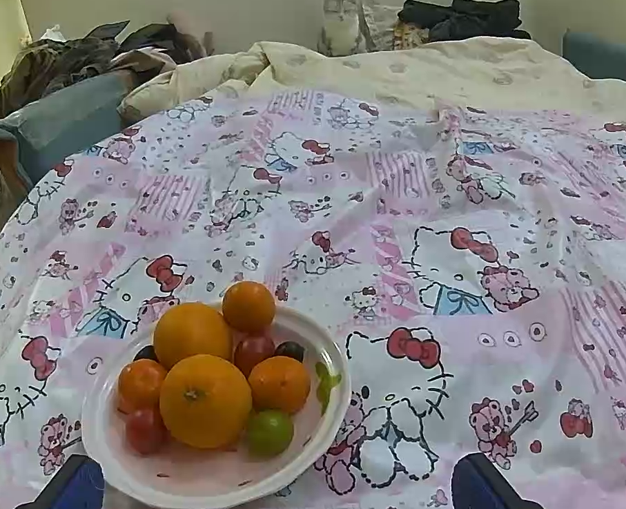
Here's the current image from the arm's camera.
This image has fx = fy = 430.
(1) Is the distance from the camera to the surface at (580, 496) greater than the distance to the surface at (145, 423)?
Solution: No.
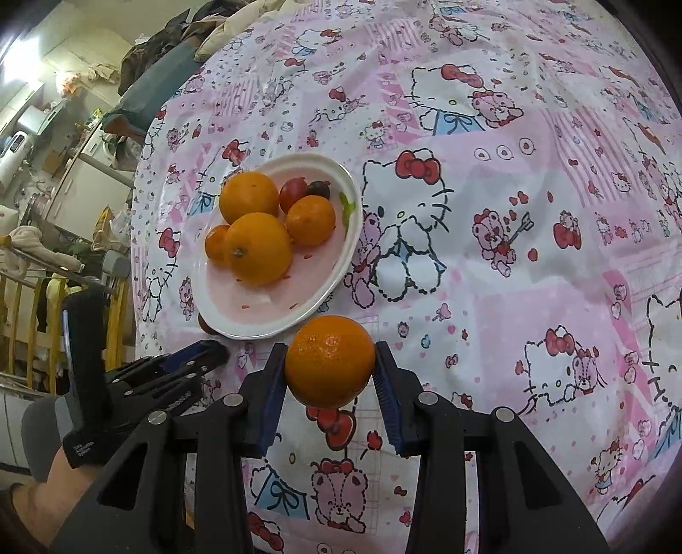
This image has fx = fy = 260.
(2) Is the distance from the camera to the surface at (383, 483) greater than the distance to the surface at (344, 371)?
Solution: Yes.
